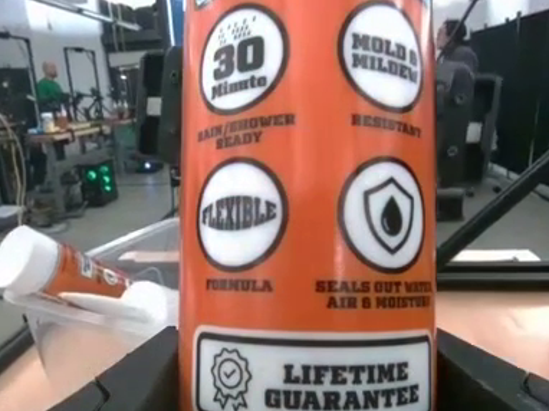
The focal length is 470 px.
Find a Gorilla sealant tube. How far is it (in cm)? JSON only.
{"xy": [309, 197], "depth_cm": 7.1}
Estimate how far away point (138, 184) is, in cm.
571.1
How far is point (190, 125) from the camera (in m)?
0.085
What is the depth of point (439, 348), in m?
0.085
